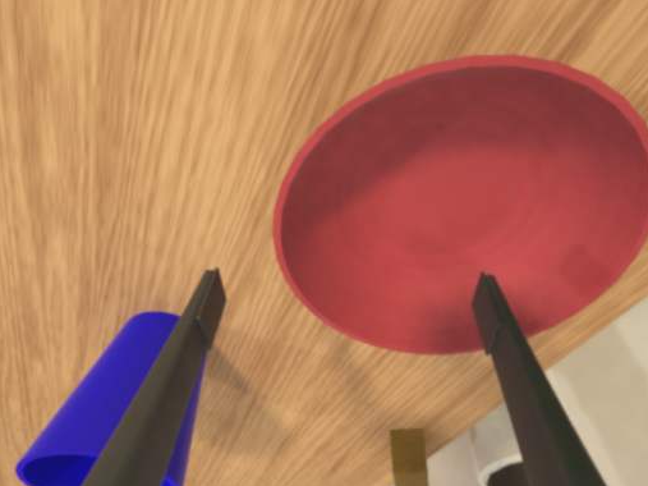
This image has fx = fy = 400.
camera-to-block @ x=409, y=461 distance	31.0 centimeters
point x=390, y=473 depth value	38.8 centimeters
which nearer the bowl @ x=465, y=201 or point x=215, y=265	The bowl @ x=465, y=201
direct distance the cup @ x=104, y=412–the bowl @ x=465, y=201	19.1 centimeters
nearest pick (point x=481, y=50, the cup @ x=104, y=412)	Point x=481, y=50
